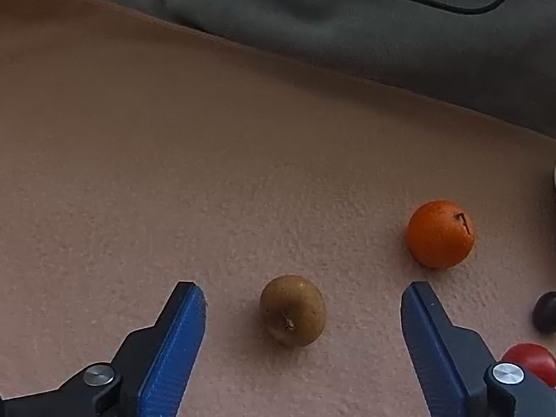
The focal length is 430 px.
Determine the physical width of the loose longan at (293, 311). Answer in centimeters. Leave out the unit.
2.5
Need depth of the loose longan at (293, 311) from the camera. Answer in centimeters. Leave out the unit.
15.8
